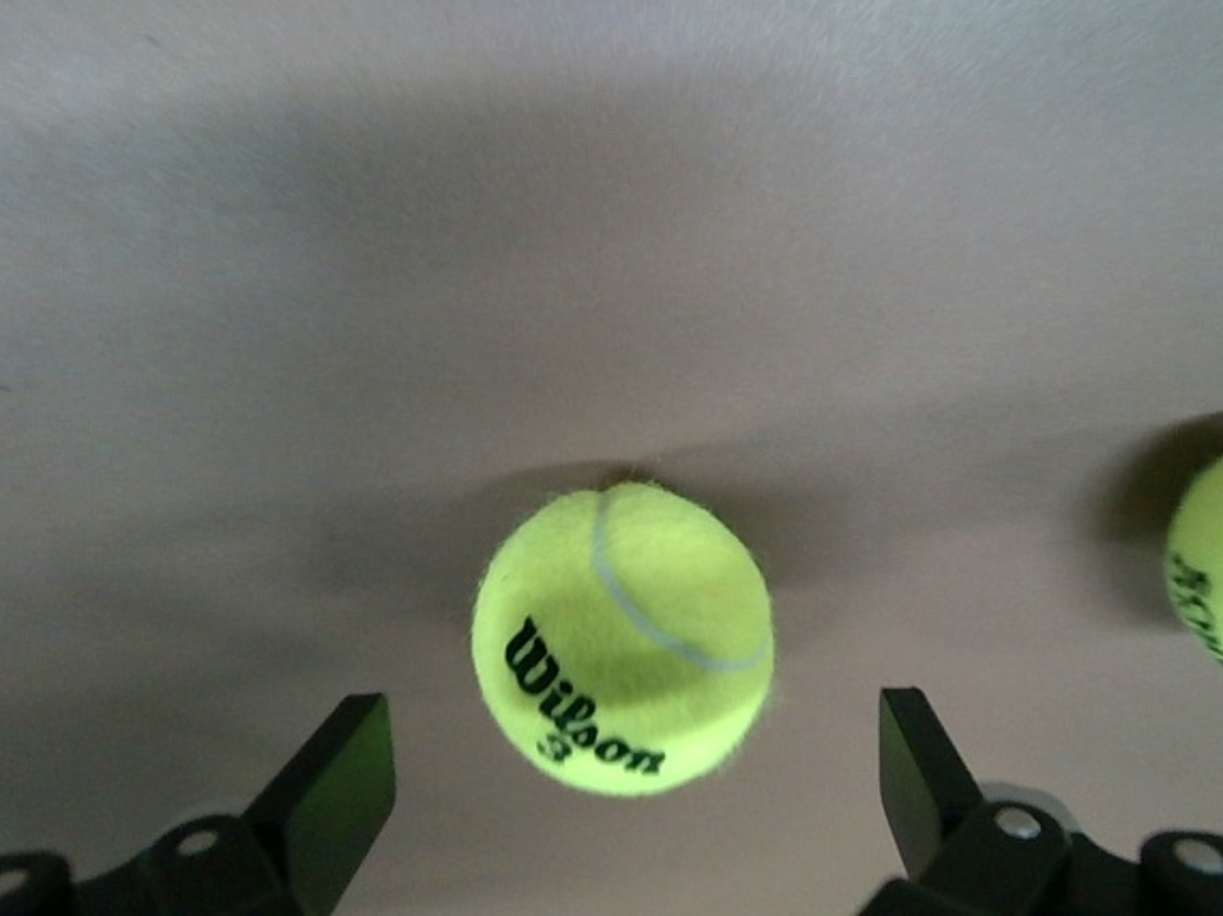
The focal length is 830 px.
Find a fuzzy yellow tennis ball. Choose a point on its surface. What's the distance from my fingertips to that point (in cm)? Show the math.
Where the fingertips would meet: pixel (637, 706), depth ≈ 16.4 cm
Fuzzy yellow tennis ball: pixel (625, 640), depth ≈ 16.1 cm
Ahead = object depth - fingertip depth = 16.1 - 16.4 = -0.3 cm
Right of the fingertips ≈ -0.2 cm
Down from the fingertips ≈ -1.4 cm
Distance = sqrt(ahead^2 + right^2 + down^2) = sqrt((-0.3)^2 + (-0.2)^2 + (-1.4)^2) = 1.4 cm
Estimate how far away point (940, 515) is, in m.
0.218
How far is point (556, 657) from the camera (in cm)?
16.1
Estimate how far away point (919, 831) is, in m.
0.124
